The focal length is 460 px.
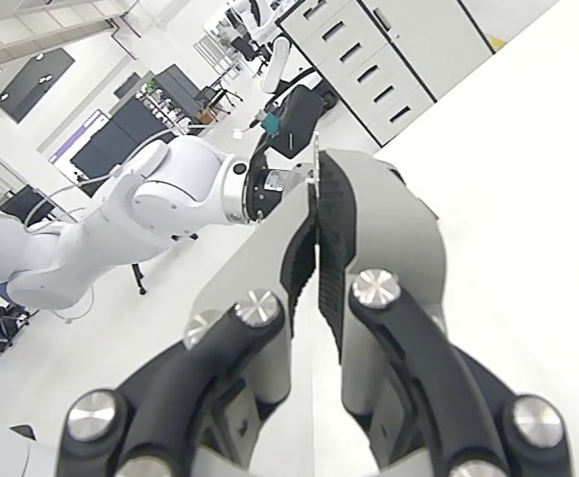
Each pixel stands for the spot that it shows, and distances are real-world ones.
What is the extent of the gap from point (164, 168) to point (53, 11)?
6.42 meters

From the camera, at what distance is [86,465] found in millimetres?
70

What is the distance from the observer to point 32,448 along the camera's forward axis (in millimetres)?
454

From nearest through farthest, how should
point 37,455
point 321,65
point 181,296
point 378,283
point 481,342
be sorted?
point 378,283, point 481,342, point 37,455, point 321,65, point 181,296

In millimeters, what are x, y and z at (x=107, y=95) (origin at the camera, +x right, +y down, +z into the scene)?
(-2333, -1852, 5708)

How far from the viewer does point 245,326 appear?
0.09 metres

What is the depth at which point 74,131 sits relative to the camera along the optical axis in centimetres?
576.4

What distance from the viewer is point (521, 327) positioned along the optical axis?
0.33 meters

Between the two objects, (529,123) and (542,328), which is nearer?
(542,328)

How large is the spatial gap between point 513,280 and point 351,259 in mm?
306

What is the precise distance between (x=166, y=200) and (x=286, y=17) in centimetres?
173.8

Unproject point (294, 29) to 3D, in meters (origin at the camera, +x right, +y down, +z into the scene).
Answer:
(0.028, -0.953, 1.980)

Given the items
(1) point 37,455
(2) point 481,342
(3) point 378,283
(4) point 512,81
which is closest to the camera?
(3) point 378,283

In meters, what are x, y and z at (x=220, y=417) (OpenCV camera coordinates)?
(-0.011, 0.029, 0.080)

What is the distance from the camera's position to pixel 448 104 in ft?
2.12

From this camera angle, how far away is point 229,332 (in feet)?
0.28

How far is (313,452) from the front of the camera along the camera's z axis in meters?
0.41

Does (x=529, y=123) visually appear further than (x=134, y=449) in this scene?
Yes

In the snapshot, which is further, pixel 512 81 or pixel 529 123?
pixel 512 81

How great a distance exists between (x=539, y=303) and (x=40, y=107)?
6.45 meters

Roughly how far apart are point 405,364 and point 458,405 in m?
0.01

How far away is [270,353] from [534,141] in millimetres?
457

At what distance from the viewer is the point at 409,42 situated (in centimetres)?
202.5
